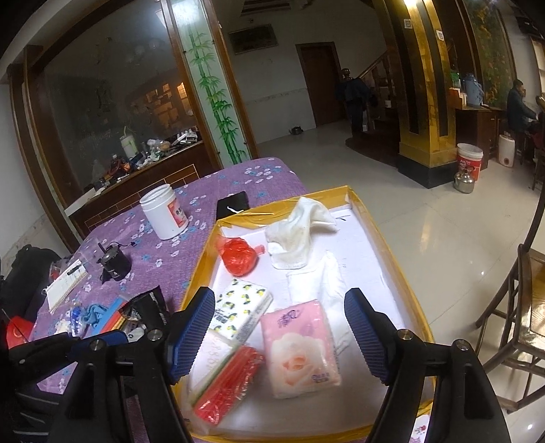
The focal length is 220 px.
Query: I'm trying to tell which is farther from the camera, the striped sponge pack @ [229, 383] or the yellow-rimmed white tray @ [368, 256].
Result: yellow-rimmed white tray
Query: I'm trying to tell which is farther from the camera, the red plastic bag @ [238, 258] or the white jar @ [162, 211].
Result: white jar
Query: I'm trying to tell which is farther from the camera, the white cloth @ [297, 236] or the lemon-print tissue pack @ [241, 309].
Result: white cloth
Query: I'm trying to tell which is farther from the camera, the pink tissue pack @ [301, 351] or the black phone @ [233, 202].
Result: black phone
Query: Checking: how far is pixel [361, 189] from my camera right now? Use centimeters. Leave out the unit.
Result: 192.1
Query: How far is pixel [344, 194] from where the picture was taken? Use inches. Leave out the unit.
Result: 13.3
